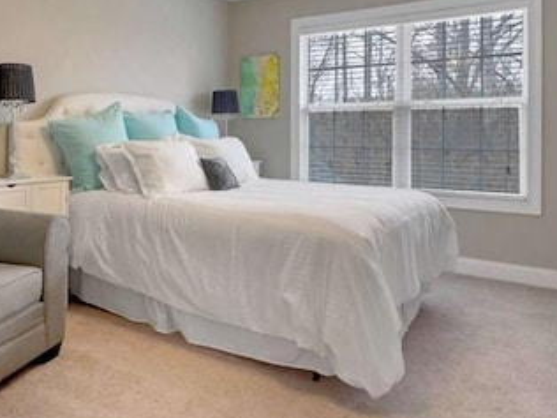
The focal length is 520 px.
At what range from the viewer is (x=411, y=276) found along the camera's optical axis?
279cm

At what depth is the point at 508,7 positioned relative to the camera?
4.09m

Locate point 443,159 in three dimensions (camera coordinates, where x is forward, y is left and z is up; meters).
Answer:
(4.55, -1.30, 0.44)

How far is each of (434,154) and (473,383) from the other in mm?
2331

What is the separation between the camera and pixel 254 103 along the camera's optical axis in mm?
5174

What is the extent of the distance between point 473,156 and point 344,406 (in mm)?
2740

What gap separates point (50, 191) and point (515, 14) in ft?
11.8

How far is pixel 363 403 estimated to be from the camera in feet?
7.79

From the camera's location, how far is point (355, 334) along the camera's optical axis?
229 centimetres

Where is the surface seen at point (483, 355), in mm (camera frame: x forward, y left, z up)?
(2944, -973, -690)

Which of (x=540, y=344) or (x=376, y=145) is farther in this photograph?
(x=376, y=145)

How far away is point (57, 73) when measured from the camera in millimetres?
3414

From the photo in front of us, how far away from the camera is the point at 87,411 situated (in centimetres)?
209

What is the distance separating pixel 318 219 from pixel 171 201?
845 mm

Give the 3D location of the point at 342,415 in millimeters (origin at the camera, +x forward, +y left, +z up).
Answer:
(2261, -223, -784)

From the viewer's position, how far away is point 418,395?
248 centimetres

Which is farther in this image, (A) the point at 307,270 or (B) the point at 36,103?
(B) the point at 36,103

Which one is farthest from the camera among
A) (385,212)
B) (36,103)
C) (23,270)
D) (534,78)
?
(534,78)

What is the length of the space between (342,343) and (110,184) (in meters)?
1.66

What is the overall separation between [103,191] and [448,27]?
3.06 meters

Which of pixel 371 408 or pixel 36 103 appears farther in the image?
pixel 36 103

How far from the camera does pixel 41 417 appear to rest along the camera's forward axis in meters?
2.02

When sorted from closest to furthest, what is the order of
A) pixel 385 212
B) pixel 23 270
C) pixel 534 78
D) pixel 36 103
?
pixel 23 270
pixel 385 212
pixel 36 103
pixel 534 78
